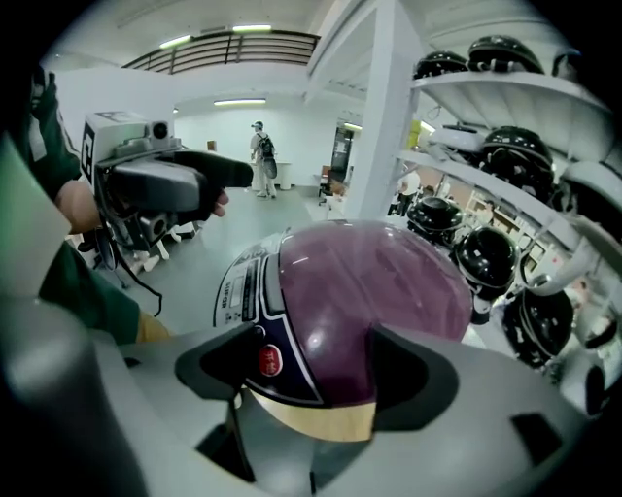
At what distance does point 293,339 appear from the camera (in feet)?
0.33

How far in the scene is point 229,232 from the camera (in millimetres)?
2094

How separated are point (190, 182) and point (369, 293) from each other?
0.16m

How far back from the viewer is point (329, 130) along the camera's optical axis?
3402 millimetres

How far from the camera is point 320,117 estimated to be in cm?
314.8

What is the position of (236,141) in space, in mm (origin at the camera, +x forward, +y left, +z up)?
(3090, 1986, 2904)

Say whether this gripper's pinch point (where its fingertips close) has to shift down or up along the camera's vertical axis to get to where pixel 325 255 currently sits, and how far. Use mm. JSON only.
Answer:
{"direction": "up", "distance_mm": 48}

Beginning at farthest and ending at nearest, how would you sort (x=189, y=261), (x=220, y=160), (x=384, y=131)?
(x=189, y=261)
(x=384, y=131)
(x=220, y=160)

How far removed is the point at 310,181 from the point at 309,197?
1.813 ft

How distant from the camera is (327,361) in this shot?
0.294 ft

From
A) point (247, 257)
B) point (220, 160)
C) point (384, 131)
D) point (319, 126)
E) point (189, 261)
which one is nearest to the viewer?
point (220, 160)

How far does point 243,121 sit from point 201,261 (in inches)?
145.67

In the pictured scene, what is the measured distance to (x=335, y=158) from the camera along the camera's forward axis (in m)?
4.10

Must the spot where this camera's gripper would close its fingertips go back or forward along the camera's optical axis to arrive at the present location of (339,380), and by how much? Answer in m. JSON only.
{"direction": "back", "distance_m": 0.026}

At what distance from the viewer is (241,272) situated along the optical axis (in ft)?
0.55

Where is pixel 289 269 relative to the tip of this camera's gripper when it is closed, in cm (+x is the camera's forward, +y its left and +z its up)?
(4.7, 1.7, 3.4)

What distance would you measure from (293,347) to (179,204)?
0.13 meters

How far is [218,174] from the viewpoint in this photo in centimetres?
13.0

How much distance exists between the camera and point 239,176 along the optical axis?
0.13 meters

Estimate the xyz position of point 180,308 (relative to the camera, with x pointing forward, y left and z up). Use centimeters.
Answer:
(106.8, 125.4, -54.5)

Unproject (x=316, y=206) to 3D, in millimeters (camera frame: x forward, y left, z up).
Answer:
(3730, -112, 1171)

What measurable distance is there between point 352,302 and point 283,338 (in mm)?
64

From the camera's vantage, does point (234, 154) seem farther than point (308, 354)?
Yes

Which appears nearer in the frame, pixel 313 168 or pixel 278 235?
pixel 278 235

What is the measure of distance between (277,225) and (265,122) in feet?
10.14

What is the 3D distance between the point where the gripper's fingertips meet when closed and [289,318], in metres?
0.01
